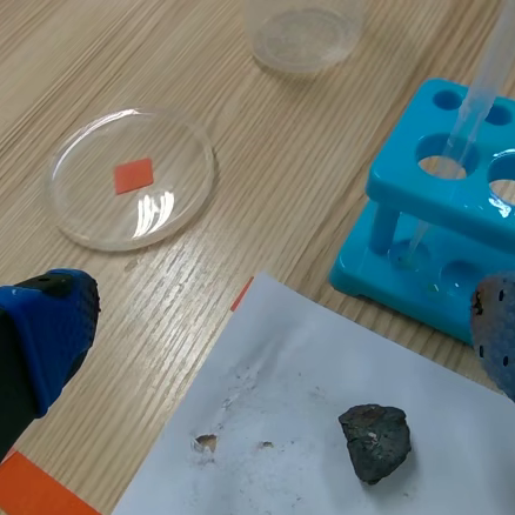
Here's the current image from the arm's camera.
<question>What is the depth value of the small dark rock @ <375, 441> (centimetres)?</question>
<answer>Estimated at 16 cm.</answer>
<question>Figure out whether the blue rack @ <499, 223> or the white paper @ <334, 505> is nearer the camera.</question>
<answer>Closer: the blue rack</answer>
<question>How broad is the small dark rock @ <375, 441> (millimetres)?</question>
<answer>About 22 mm.</answer>
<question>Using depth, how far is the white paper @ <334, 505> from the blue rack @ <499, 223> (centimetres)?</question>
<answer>The distance is about 11 cm.</answer>
